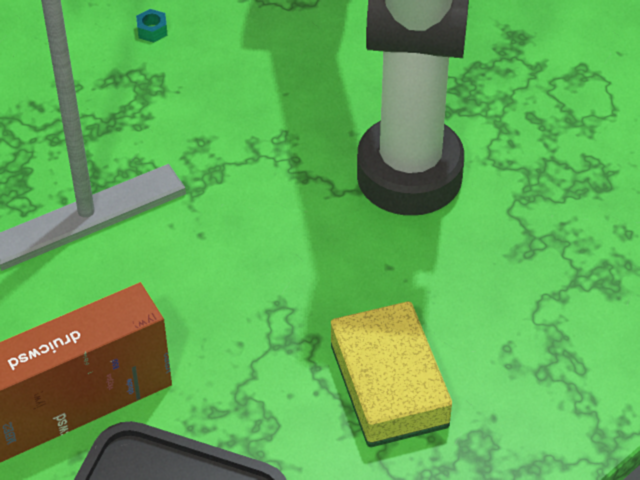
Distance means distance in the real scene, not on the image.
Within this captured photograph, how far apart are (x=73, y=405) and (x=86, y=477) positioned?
0.053 metres

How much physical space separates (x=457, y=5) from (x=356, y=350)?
10.15 inches

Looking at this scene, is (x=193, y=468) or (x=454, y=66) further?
(x=454, y=66)

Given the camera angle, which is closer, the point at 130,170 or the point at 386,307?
the point at 386,307

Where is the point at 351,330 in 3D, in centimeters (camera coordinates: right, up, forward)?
(2.3, -6.6, 124.6)

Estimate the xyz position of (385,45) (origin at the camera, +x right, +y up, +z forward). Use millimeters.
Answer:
(47, 141, 1231)

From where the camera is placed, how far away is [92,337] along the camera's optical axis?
1181mm

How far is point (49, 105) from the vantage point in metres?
1.439

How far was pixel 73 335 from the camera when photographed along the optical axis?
118.2 centimetres

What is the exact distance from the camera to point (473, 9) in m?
1.512

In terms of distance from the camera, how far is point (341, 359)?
1.244 meters

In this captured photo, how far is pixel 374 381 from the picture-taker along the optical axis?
121.7cm

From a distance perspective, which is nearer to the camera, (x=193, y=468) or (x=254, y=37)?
(x=193, y=468)

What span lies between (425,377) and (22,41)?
50.9 cm

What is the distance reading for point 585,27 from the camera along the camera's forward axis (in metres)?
1.497

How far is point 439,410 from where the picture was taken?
1.207 metres

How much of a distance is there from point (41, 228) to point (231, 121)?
19.2 cm
